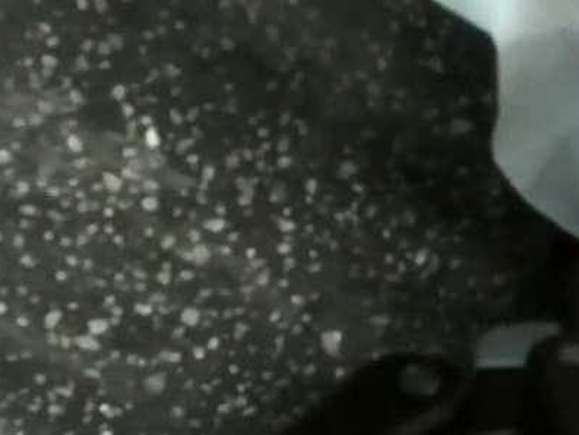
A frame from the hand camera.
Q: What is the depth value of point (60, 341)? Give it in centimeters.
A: 18.5 centimeters.
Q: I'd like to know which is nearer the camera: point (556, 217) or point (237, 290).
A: Point (556, 217).
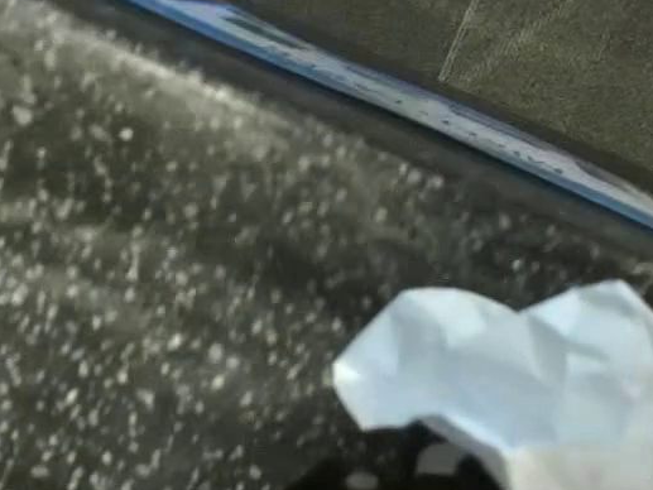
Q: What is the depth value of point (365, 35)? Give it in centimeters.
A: 98.6 centimeters.
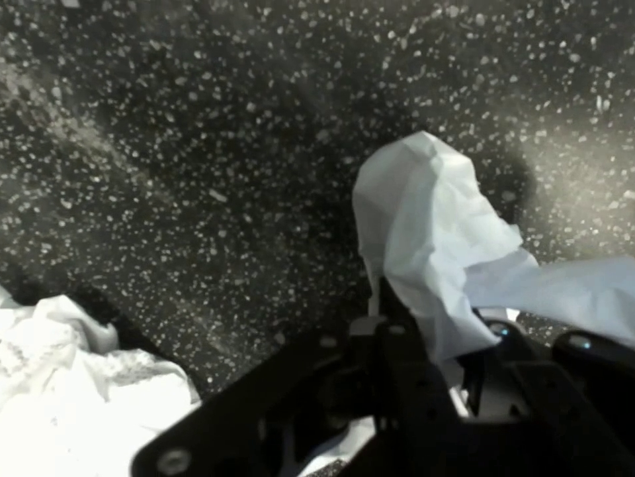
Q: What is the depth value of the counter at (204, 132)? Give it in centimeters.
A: 16.6 centimeters.
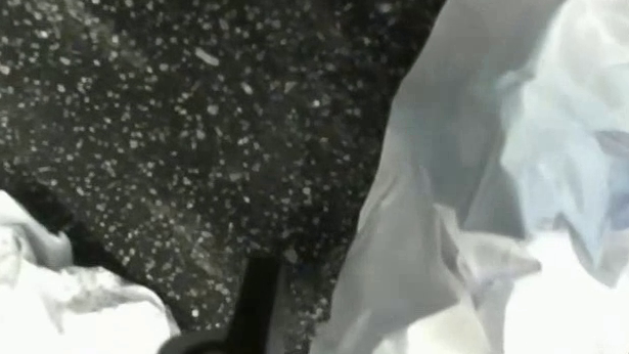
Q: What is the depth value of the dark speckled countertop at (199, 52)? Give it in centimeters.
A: 19.9 centimeters.
